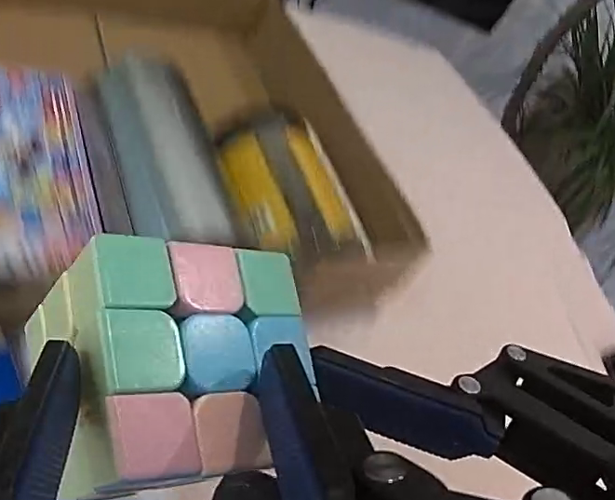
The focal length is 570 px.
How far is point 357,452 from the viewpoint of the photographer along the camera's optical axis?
0.300ft

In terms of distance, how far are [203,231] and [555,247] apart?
24.70 inches

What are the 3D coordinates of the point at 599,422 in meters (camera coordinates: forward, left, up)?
(0.162, -0.097, -0.055)

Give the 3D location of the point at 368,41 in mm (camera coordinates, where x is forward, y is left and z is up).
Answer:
(877, -109, 328)

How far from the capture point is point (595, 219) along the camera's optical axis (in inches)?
55.22

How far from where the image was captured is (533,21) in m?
1.481

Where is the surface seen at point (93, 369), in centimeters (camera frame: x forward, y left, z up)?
(11.3, 4.4, -2.6)

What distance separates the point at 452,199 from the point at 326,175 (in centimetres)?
33.2

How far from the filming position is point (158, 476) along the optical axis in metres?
0.108

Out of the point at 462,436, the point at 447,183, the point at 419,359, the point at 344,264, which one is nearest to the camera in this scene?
the point at 462,436

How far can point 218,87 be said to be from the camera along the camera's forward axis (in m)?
0.537

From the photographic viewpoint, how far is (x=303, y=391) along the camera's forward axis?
0.353 feet

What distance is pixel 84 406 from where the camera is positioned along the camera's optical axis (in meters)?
0.116

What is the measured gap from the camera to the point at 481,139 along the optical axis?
86.2 centimetres

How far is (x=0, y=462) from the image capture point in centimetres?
7.2

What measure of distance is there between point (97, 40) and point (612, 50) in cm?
130.3

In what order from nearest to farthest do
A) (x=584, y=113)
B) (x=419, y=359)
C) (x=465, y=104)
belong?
(x=419, y=359) < (x=465, y=104) < (x=584, y=113)

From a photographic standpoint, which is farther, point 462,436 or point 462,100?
point 462,100

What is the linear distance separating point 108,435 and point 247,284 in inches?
1.90

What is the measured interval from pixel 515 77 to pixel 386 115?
1.086m

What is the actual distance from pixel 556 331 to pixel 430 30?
109.0cm

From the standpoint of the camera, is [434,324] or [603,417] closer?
[603,417]
